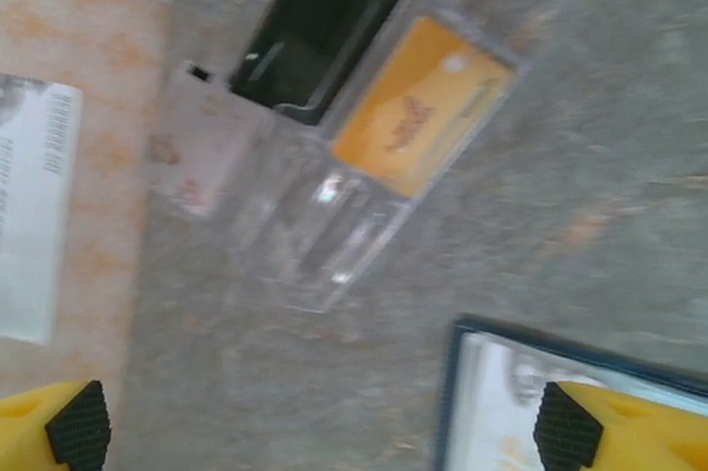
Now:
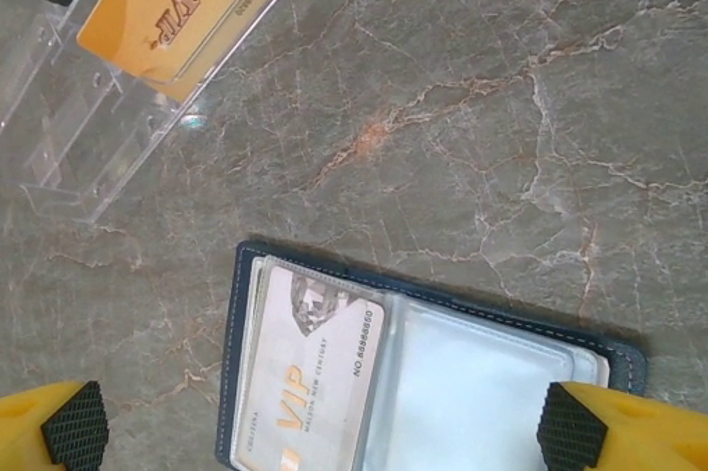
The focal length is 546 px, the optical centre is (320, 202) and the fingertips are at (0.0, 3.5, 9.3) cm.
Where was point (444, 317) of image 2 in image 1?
[666, 394]
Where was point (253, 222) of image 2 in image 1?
[465, 303]
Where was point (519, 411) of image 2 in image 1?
out of view
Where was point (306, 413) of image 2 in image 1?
out of view
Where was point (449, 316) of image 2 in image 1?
[672, 393]
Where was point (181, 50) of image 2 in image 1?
[413, 152]
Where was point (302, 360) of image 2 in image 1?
[519, 431]
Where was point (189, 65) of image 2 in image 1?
[419, 165]
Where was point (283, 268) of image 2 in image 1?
[496, 344]
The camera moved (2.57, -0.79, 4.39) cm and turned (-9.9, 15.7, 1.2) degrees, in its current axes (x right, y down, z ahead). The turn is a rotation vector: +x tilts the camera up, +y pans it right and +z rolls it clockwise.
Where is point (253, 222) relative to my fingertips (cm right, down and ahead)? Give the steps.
In image 1: (465, 303)
Lens distortion: small
With the camera's turn undone = (465, 303) rotated by (9.9, -15.7, -1.2) degrees = (312, 204)
Disparity in x = 312 - 253 = 59 px
Pixels from centre = 312 - 320 = -8 px
Depth = (focal length * move right - pixels from centre * move ahead) / disparity = (546 * 2.57 - (-8) * 4.39) / 59 = (1403.22 - (-35.12)) / 59 = 1438.34 / 59 = 24.4 cm
Right of the camera = (x - centre x) * depth / focal length = (253 - 320) * 24.4 / 546 = -3.0 cm
Down from the camera = (y - centre y) * depth / focal length = (222 - 202) * 24.4 / 546 = 0.9 cm
Offset = (right, down, depth) - fingertips = (-3.0, 0.9, 24.4) - (0.0, 3.5, 9.3) = (-3.0, -2.6, 15.1) cm
Is that point where the fingertips would close? no
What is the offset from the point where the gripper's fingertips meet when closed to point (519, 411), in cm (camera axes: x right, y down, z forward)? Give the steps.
In image 1: out of view, so can't triangulate
Estimated depth: about 16.4 cm
Right of the camera: about 6.1 cm
Down from the camera: about 6.4 cm
Offset = (right, down, depth) - fingertips = (6.1, 6.4, 16.4) - (0.0, 3.5, 9.3) = (6.1, 2.9, 7.1) cm
Is that point where the fingertips would close? no
